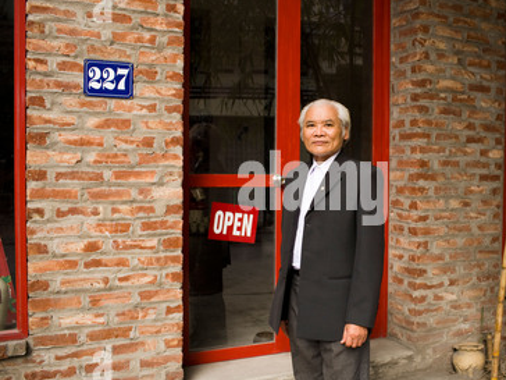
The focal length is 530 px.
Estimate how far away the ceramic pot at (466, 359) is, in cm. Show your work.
Edge pixels: (469, 342), (469, 377)
Physical size ≈ 24.2 cm
Size in pixels = 377 − 342 = 35 px
Depth = focal length × physical size ÷ size in pixels = 530 × 24.2 ÷ 35 = 366.5 cm
